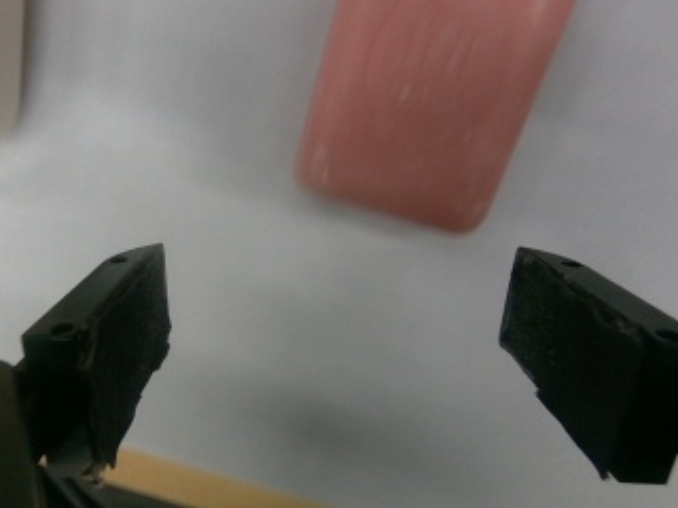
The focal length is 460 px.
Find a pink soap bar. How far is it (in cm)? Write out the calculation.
Location: (435, 64)
Edges: (323, 66), (524, 119)
Size in the image = √((524 - 323)² + (119 - 66)²) = 208 px
Actual size ≈ 5.1 cm
Distance from the camera = focal length · actual size / size in the image = 460 · 5.1 / 208 = 11.3 cm
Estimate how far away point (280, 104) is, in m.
0.142
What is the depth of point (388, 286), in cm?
15.9
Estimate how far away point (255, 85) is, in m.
0.141
